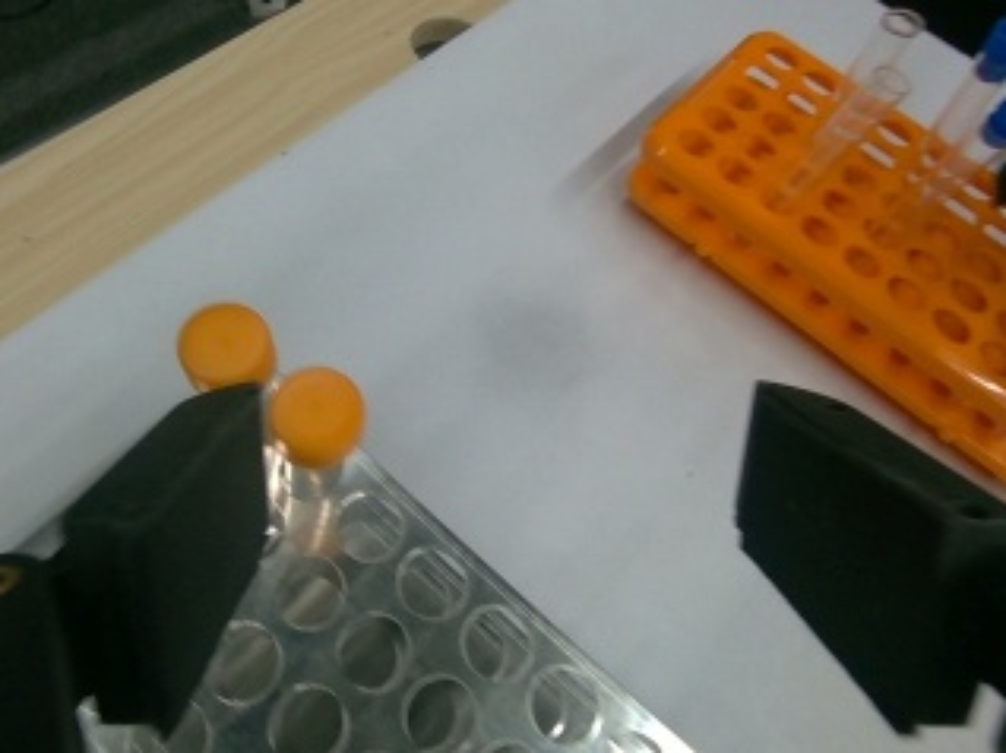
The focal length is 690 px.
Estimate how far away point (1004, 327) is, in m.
0.302
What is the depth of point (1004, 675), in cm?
6.4
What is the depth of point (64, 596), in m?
0.063
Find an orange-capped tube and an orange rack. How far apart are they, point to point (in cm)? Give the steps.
Orange-capped tube: at (226, 343), depth ≈ 15.3 cm
Orange rack: at (963, 314), depth ≈ 29.2 cm
Difference in the image plane ≈ 27.4 cm
Depth difference = 29.2 - 15.3 = 13.9 cm
Total distance = √(difference in the image plane² + depth difference²) = √(27.4² + 13.9²) = 30.7 cm
